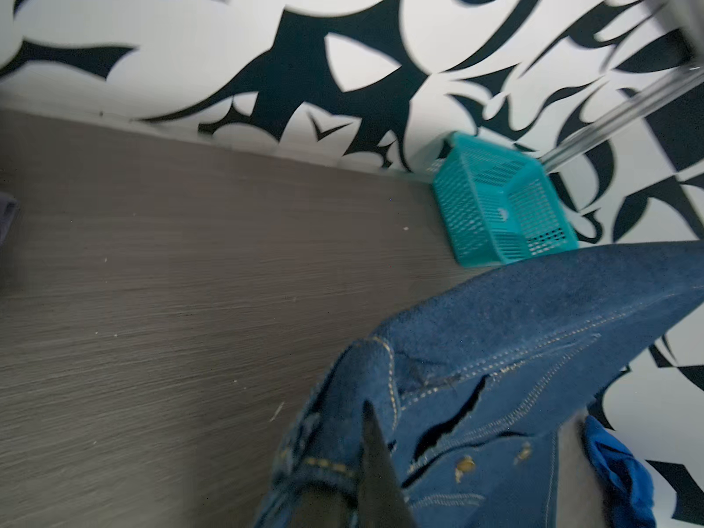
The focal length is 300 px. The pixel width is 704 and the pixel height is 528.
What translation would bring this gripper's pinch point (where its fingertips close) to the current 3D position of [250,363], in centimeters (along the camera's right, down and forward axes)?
(-11.4, 5.9, 24.3)

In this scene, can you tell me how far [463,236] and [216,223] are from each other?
0.442 meters

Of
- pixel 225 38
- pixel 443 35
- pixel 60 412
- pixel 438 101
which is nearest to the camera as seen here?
pixel 60 412

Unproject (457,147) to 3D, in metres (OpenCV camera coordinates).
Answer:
(0.205, -0.214, 0.574)

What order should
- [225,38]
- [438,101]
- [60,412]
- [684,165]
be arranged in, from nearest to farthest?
[60,412] → [225,38] → [438,101] → [684,165]

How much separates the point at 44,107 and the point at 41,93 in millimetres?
16

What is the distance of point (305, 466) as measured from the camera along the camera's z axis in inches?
2.70

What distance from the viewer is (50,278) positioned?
0.271 metres

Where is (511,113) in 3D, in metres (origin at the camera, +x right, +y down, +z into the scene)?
(0.316, -0.280, 0.586)

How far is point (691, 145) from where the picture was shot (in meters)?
0.579

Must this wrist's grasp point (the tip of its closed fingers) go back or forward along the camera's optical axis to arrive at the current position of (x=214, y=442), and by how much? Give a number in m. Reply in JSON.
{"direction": "forward", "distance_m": 0.199}

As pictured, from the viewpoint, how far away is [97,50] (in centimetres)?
30.1

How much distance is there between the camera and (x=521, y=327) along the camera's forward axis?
4.22 inches

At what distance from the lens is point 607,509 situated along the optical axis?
591mm

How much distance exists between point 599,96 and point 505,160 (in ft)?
0.638

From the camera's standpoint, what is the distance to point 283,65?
0.371 meters

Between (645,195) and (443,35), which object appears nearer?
(443,35)

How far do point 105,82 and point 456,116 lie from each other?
53.2cm

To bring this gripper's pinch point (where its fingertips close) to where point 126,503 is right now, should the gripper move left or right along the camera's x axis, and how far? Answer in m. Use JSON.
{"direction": "left", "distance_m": 0.188}

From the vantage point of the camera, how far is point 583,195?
2.372ft

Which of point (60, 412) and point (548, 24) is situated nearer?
point (60, 412)

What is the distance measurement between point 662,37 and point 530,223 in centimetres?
38.6

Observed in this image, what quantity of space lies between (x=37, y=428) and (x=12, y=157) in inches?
9.72

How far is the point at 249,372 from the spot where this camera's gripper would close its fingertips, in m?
0.273

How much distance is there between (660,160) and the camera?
61.5cm

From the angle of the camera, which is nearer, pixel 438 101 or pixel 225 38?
pixel 225 38

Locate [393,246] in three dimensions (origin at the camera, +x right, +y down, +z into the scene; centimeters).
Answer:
(7.4, -3.1, 53.4)
